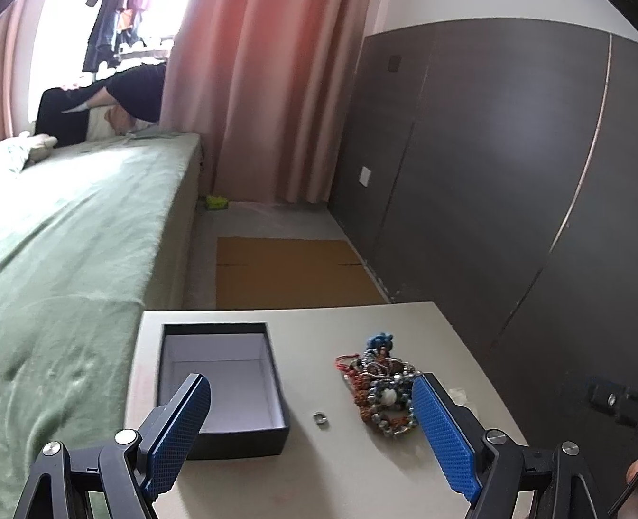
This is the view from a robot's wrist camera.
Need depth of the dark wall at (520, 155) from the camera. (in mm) Roughly 612 mm from the viewpoint.
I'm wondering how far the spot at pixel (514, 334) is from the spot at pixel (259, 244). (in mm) roughly 1138 mm
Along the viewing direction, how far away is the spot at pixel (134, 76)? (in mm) Around 1106 mm.
